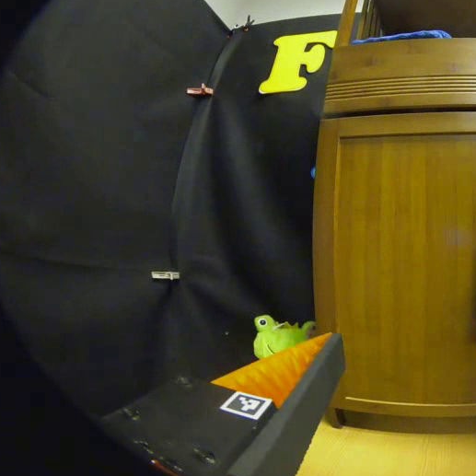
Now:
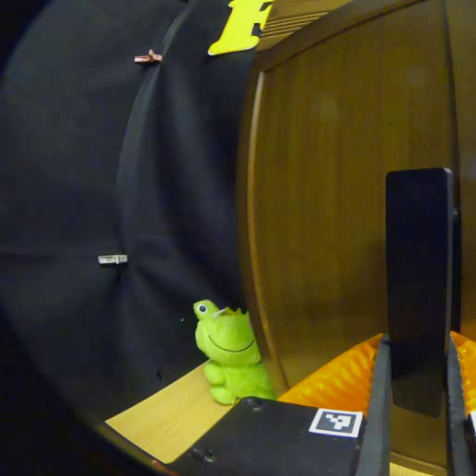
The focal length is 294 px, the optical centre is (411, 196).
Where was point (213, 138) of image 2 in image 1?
[267, 172]
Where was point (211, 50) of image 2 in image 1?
[261, 88]
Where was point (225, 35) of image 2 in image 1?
[273, 74]
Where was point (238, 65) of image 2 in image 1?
[287, 104]
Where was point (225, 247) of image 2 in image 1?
[276, 269]
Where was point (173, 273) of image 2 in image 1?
[224, 291]
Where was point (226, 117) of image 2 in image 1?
[279, 153]
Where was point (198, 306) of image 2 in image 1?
[258, 320]
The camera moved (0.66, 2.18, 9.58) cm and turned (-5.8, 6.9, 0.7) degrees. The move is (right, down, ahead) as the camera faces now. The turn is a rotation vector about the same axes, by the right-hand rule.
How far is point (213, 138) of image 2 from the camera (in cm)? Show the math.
In image 1: (267, 172)
Lens distortion: too large to triangulate
Depth ~ 70.1 cm
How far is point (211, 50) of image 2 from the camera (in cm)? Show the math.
In image 1: (261, 88)
Lens distortion: too large to triangulate
Depth ~ 68.7 cm
